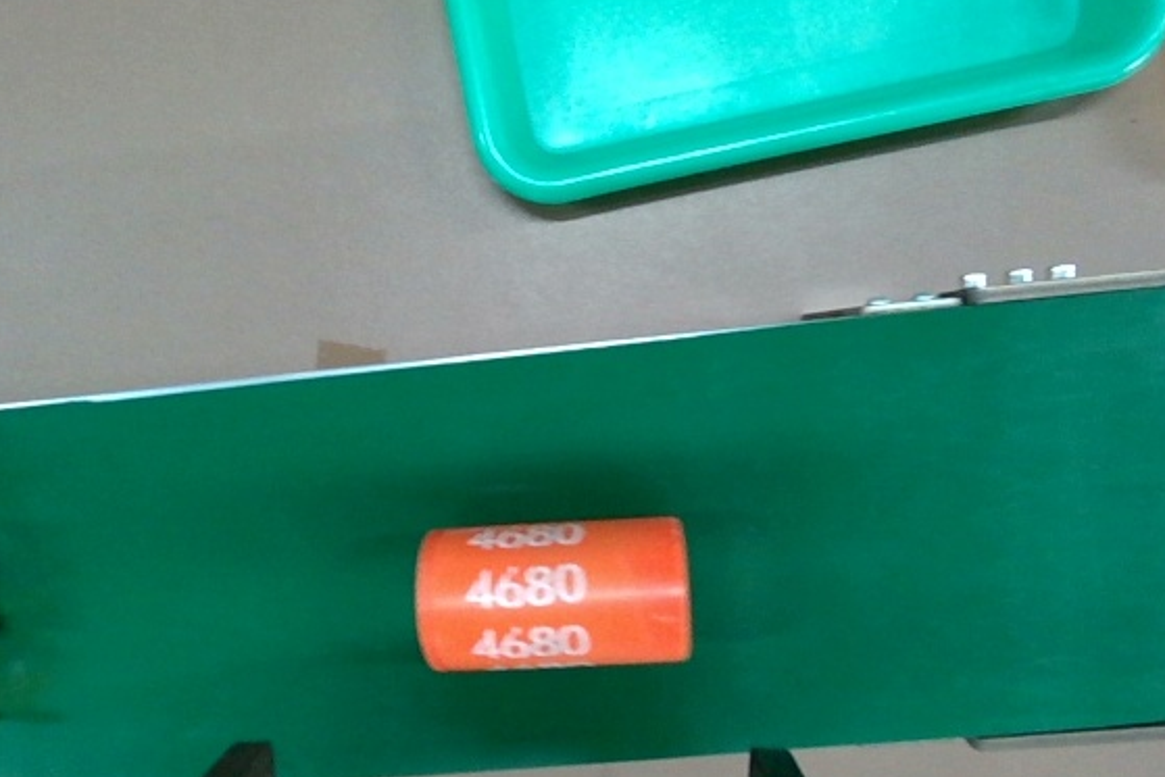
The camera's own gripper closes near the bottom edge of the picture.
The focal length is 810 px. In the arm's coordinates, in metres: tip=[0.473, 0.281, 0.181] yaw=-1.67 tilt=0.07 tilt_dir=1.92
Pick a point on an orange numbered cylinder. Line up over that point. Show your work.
Orange numbered cylinder: pixel (553, 592)
Going straight down, the gripper lands at: (569, 550)
Offset right in the image: about 0.005 m
Offset up in the image: about 0.029 m, after correcting for the viewing angle (in raw pixels, the point is below the landing spot)
Image right, in the arm's axes = (cos(yaw), sin(yaw)) = (cos(-1.67), sin(-1.67)) = (-0.099, -0.995)
Image up, in the arm's axes = (-sin(yaw), cos(yaw)) = (0.995, -0.099)
Move = offset right * image right + offset up * image up = 0.005 * (-0.099, -0.995) + 0.029 * (0.995, -0.099) = (0.028, -0.008) m
Target = tip + move = (0.473, 0.281) + (0.028, -0.008) = (0.501, 0.273) m
Distance to move = sqrt(0.028^2 + (-0.008)^2) = 0.029 m
Lined up before the move (within 0.02 m)? 0.029 >= 0.02, so no
